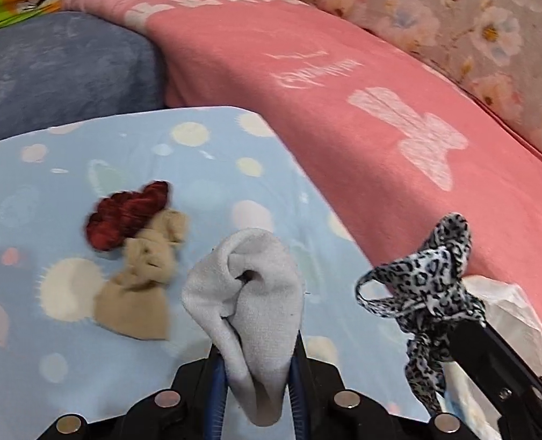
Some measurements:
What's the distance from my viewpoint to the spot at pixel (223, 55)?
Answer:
Depth: 52.0 cm.
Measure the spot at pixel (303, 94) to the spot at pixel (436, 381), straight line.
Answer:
Roughly 44.5 cm.
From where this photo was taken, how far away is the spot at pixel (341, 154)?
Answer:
Its depth is about 46.9 cm.
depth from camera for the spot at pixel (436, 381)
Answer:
12.6 cm from the camera.
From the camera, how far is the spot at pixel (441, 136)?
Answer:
Estimated at 56.4 cm.
